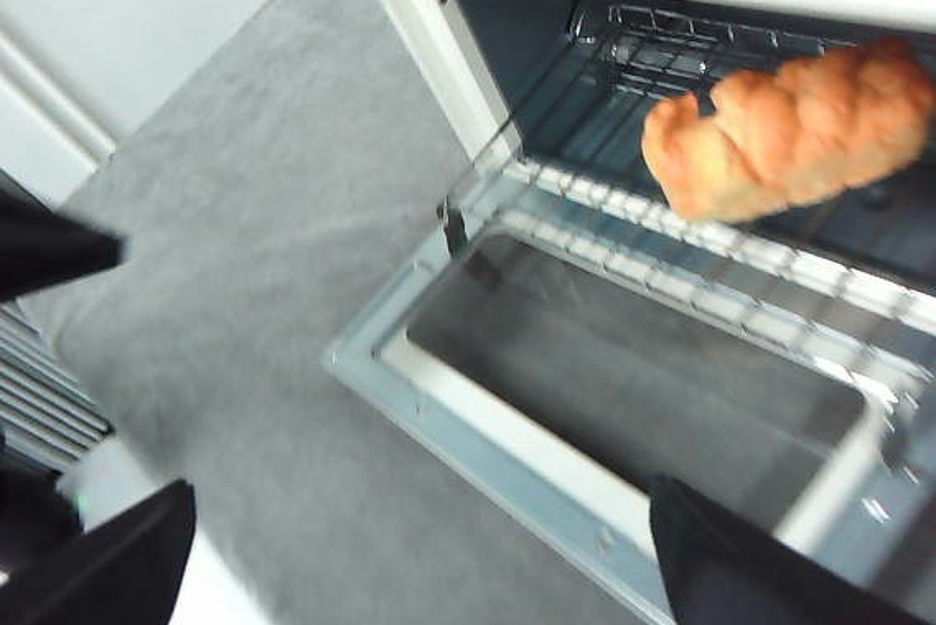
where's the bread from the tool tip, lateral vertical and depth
Right: 147 millimeters, up: 37 millimeters, forward: 187 millimeters.

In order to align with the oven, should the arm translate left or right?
Right.

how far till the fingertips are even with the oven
282 millimeters.

